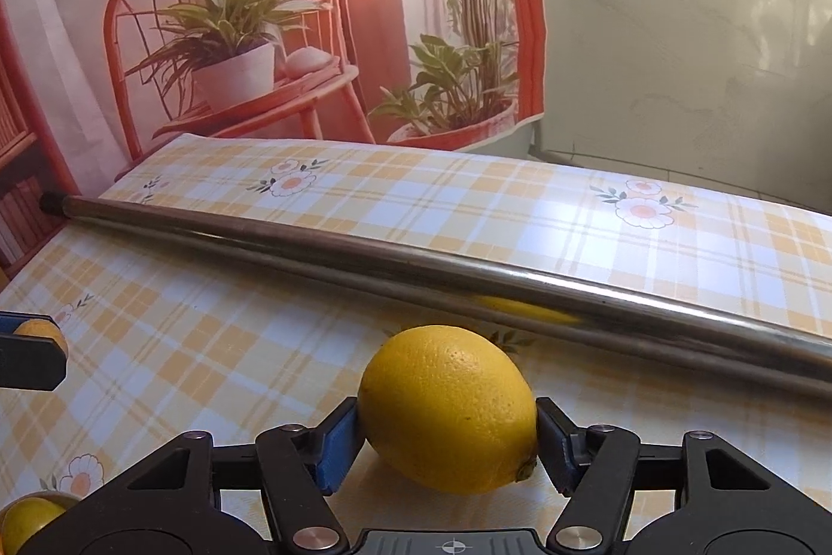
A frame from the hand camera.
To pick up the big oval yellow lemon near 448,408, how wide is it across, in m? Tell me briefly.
Probably around 0.049 m.
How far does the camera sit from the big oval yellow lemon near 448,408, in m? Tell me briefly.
Depth: 0.110 m.
